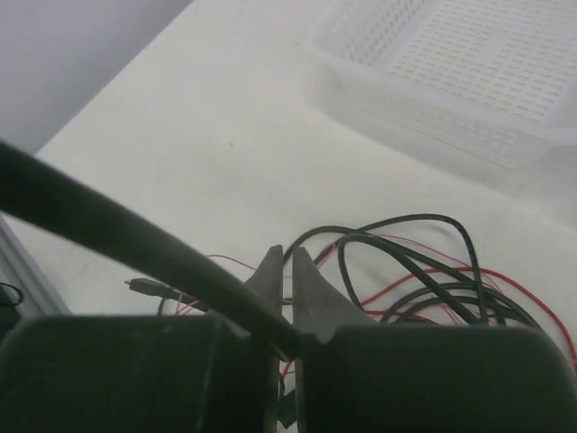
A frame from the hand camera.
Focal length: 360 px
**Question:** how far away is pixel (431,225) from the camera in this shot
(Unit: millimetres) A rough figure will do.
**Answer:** 344

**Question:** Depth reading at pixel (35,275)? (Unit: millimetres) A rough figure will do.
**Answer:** 458

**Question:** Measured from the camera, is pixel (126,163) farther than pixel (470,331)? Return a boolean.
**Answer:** true

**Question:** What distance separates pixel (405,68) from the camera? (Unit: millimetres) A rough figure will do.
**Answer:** 428

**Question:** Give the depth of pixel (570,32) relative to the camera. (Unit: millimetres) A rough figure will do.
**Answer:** 388

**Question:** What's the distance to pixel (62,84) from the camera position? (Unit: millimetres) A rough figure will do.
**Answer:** 606

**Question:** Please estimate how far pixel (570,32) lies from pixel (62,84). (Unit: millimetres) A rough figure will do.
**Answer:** 717

